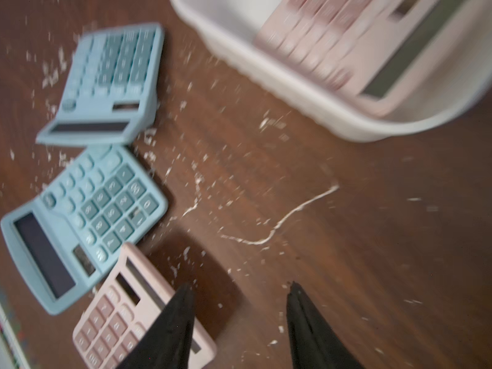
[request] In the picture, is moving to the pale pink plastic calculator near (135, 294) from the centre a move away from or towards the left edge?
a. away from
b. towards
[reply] b.
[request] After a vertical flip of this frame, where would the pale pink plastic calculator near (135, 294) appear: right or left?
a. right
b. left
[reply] b.
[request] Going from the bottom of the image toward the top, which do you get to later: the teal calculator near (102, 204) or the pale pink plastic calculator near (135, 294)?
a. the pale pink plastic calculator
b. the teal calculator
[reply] b.
